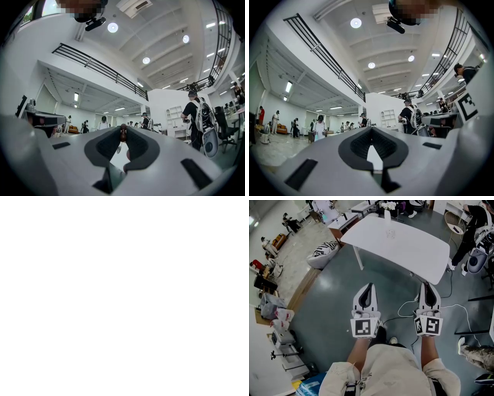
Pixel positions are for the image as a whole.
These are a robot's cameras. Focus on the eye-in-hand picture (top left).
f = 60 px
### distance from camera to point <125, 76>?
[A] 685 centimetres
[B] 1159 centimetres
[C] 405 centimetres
[C]

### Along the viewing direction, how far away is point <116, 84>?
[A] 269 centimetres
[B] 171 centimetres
[A]

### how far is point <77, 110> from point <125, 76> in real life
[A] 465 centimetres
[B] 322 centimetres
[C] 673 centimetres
[C]

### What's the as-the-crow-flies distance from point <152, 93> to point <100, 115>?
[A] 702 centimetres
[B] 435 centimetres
[A]

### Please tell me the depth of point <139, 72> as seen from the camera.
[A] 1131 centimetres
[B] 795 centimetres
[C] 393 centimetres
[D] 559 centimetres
[D]

